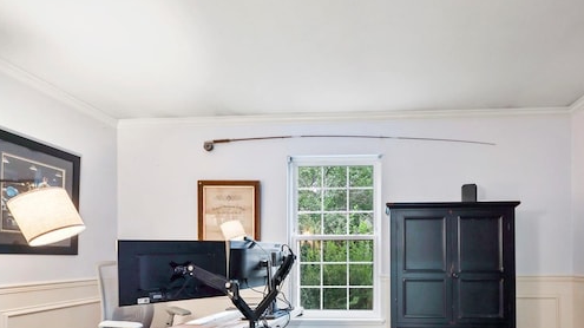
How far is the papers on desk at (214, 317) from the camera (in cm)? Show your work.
Endpoints: (186, 324), (241, 313)
Real size: about 35.9 cm
Apparent size = sqrt((241 - 186)^2 + (324 - 313)^2) = 56 px
Focal length: about 420 px
Distance = focal length * real size / apparent size = 420 * 35.9 / 56 = 269.2 cm
